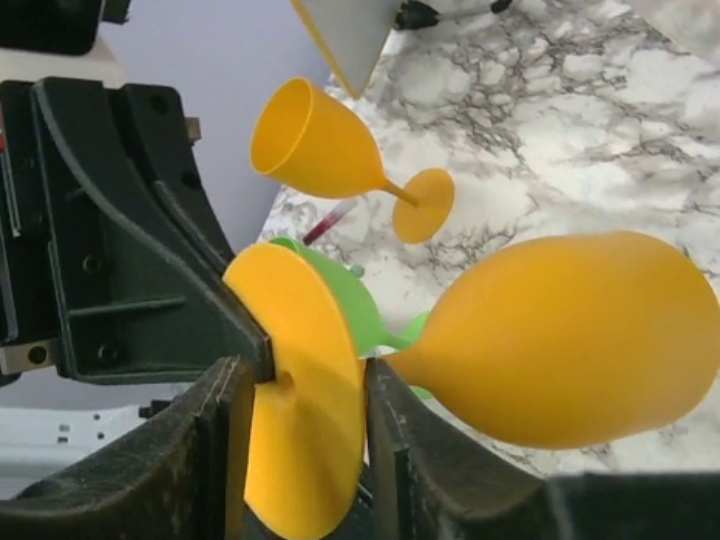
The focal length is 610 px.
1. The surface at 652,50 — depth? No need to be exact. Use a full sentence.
The z-distance from the camera to the surface at 652,50 is 443 mm.
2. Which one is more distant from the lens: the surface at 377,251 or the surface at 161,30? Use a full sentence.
When the surface at 377,251 and the surface at 161,30 are compared by camera distance, the farther is the surface at 161,30.
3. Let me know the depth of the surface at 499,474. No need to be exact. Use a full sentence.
Measured from the camera, the surface at 499,474 is 76 mm away.
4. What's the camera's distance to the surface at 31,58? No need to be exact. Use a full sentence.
The surface at 31,58 has a depth from the camera of 210 mm.
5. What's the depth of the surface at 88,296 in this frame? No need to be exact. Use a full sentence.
The camera's distance to the surface at 88,296 comes out to 194 mm.
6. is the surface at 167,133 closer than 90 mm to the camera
no
